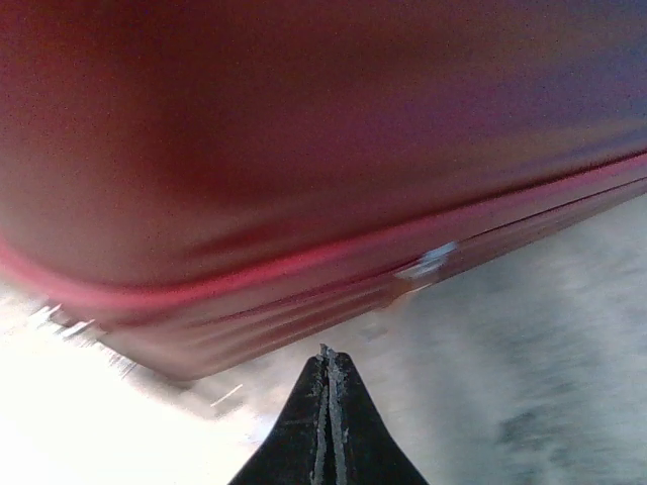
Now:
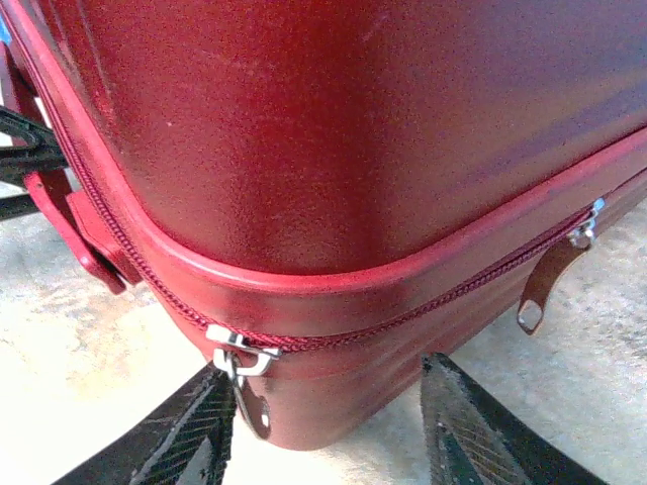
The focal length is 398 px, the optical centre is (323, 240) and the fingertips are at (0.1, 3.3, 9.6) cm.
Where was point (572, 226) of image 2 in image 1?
[400, 269]
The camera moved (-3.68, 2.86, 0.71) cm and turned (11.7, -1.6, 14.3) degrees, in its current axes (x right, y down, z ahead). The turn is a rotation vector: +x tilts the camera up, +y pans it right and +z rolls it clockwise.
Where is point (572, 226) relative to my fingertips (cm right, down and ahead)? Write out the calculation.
Match in image 1: (400, 269)
Lens distortion: small
Corrected for the turn = (400, 269) rotated by (-11.7, 1.6, -14.3) degrees = (429, 330)
Parallax in x = 429 - 572 = -143 px
Pixels from centre = 429 - 323 = 106 px
Depth = (focal length * move right - pixels from centre * move ahead) / parallax = (398 * (-3.68) - 106 * 0.71) / (-143) = (-1464.64 - 75.26) / (-143) = -1539.9 / (-143) = 10.8 cm
Right of the camera = (x - centre x) * depth / focal length = (572 - 323) * 10.8 / 398 = 6.8 cm
Down from the camera = (y - centre y) * depth / focal length = (226 - 240) * 10.8 / 398 = -0.4 cm
Offset = (right, down, depth) - fingertips = (6.8, -0.4, 10.8) - (0.1, 3.3, 9.6) = (6.7, -3.7, 1.2) cm
Between the fingers? no
